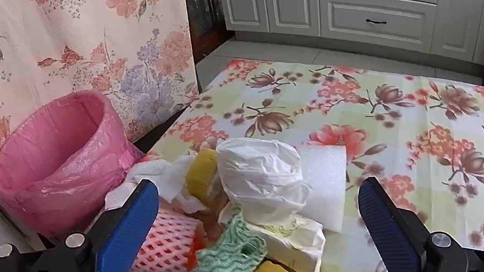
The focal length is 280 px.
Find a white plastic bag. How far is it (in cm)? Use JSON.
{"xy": [261, 175], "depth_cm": 20.1}
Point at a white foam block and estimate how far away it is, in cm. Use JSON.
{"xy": [321, 162], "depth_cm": 25.3}
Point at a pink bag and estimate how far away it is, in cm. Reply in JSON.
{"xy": [70, 173], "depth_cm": 26.8}
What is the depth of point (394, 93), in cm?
41.2
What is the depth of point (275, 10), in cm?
184.2
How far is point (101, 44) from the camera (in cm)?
52.1
